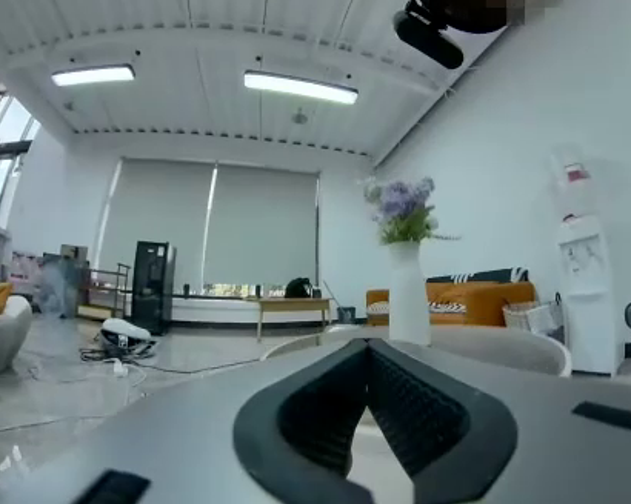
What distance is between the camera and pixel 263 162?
341.4cm

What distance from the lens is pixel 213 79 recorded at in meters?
2.15

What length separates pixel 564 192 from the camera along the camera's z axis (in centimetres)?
80.9

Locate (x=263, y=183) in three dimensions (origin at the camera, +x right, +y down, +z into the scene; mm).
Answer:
(-819, -1042, 3534)

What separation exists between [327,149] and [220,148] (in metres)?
1.67

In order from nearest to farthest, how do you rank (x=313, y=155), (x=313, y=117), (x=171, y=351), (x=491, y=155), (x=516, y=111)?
(x=516, y=111)
(x=491, y=155)
(x=171, y=351)
(x=313, y=117)
(x=313, y=155)

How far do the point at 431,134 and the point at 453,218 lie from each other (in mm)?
1131

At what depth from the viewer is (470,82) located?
1.63 metres

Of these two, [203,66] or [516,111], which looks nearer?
[516,111]

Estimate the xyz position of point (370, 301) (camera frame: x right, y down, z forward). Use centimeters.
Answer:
(61.3, 58.7, 262.0)

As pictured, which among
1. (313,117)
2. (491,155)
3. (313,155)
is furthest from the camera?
(313,155)

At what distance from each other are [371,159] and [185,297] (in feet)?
11.74

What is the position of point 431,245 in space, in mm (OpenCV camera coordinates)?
(1307, -58, 2417)

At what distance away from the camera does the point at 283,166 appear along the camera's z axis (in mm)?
3470

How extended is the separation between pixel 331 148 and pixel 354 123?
0.72 meters

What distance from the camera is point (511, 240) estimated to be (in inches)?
55.41

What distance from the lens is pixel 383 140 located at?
322.0cm

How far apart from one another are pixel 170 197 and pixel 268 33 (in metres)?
2.62

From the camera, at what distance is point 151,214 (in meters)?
3.17

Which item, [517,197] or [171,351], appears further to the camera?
[171,351]

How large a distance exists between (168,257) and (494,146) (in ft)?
11.40

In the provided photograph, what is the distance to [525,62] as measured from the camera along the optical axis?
1.00 meters

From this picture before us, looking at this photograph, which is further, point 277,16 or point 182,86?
point 182,86
